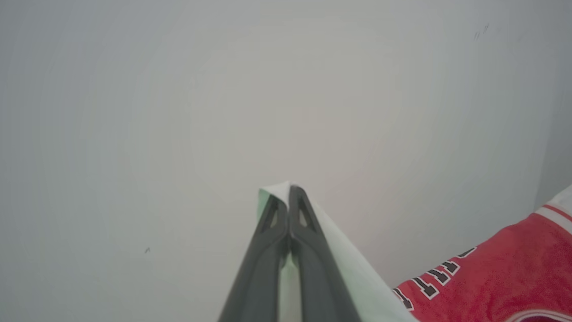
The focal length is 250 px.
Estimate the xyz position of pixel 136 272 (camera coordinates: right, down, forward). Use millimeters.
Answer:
(-196, 147, 322)

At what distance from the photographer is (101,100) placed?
1.079 feet

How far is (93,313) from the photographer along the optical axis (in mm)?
319

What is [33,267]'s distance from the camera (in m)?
0.293

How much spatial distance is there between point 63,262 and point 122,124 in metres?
0.188

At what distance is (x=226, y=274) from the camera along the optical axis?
35.0cm

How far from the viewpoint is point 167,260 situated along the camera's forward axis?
0.329 m

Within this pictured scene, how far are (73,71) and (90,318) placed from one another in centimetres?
32.6

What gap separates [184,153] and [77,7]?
226 mm

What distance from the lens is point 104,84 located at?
329 mm

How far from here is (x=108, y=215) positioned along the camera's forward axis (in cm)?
30.4

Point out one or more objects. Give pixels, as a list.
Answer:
- garment (506, 282)

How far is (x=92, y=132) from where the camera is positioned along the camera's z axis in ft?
1.078

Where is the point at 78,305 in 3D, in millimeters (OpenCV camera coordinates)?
(-271, 189, 313)

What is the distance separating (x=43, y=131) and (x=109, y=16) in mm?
170
